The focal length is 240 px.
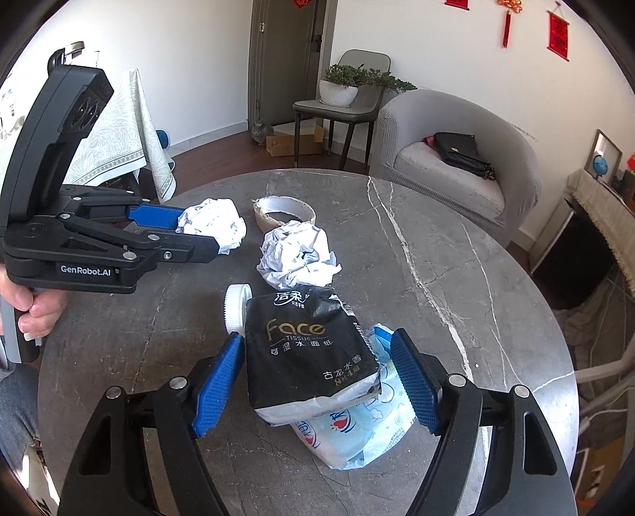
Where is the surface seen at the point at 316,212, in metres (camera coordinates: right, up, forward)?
(-0.001, 0.054, 0.232)

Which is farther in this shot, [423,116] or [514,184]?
[423,116]

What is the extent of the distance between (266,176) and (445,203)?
792mm

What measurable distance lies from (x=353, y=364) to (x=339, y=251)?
0.393 feet

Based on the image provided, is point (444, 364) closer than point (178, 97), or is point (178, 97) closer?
point (444, 364)

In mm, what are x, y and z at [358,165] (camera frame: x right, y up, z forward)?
(284, 704, 1564)

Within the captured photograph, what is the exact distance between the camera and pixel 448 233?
0.23m

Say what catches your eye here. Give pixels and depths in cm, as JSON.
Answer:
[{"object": "pale blue printed wrapper", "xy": [357, 437], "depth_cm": 8.7}, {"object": "black tissue pack", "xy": [309, 349], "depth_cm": 10.2}]

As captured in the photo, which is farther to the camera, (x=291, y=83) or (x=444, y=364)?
(x=291, y=83)

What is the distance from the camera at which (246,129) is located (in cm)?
203.7

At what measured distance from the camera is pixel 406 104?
0.79 metres

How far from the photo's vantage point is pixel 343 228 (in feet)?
0.72

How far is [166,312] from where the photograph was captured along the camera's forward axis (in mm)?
142

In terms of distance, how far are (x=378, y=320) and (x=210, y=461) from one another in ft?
0.44

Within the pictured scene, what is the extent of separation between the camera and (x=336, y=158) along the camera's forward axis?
1.61m

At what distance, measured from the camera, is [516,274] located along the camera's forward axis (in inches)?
7.99

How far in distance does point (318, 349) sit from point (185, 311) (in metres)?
0.10

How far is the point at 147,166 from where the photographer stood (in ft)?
1.68
